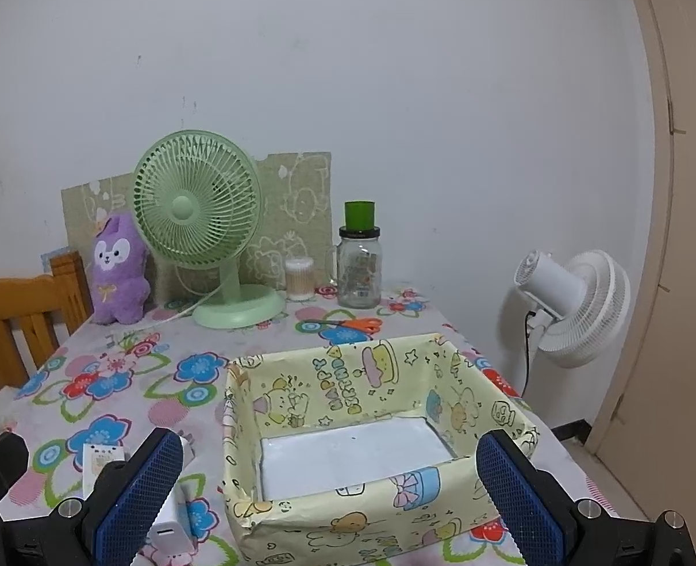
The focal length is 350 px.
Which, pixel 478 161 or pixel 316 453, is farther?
pixel 478 161

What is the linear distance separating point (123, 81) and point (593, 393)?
5.686 ft

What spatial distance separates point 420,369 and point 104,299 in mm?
585

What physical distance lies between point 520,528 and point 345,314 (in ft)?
1.81

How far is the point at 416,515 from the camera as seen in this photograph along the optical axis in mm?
167

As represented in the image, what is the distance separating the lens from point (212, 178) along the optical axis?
17.72 inches

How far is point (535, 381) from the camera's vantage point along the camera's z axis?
102.3 cm

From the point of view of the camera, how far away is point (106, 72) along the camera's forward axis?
20.46 inches

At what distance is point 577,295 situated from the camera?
65.8cm

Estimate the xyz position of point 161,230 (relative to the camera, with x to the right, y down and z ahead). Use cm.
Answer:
(-27.4, -8.6, 47.3)

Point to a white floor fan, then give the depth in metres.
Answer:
[572, 305], 0.662 metres

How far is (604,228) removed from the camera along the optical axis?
2.803 ft

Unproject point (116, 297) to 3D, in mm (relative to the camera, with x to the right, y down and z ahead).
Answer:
(-434, 13, 565)

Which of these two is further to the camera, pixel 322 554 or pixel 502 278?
pixel 502 278

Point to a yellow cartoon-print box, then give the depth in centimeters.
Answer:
[378,443], 30.4 centimeters

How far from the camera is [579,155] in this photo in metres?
0.77

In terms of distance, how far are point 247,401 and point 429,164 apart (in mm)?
628

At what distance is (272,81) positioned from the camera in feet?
2.01

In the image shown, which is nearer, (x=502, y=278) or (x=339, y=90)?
(x=339, y=90)
